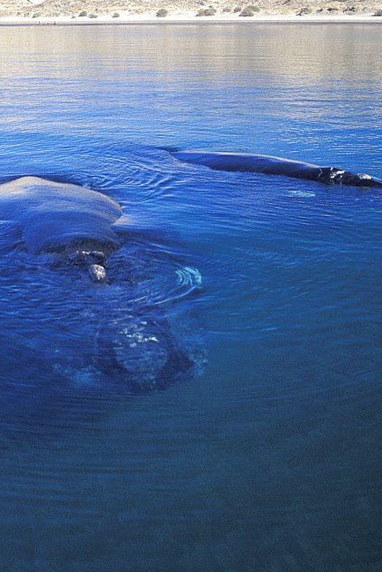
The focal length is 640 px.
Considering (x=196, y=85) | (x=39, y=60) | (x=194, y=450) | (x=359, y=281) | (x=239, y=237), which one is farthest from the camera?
(x=39, y=60)

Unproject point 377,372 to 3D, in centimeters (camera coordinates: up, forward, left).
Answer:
(-76, 584, -166)

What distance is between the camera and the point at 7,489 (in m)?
4.38

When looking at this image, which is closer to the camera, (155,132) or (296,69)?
(155,132)

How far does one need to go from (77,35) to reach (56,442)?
62.4 m

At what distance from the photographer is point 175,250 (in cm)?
849

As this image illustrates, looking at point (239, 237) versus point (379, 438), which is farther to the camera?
point (239, 237)

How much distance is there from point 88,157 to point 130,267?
22.4 feet

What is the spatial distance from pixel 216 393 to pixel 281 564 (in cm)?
175

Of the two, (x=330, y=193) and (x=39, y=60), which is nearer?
(x=330, y=193)

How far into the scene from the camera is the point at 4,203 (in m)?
9.86

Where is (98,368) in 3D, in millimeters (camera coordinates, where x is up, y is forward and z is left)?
(-720, 5687, 818)

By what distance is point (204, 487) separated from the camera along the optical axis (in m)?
4.48

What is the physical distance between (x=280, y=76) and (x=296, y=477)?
24902mm

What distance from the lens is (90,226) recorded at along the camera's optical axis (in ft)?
28.1

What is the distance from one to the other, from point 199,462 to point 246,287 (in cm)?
311

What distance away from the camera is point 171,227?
940 cm

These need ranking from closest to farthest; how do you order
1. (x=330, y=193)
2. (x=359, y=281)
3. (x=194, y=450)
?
1. (x=194, y=450)
2. (x=359, y=281)
3. (x=330, y=193)

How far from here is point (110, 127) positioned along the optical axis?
17000mm

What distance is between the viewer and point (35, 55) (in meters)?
40.1

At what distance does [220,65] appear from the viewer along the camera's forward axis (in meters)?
31.4

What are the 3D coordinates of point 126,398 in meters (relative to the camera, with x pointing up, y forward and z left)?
(-0.92, 5.33, 0.53)

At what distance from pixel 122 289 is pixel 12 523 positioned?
3.32 m
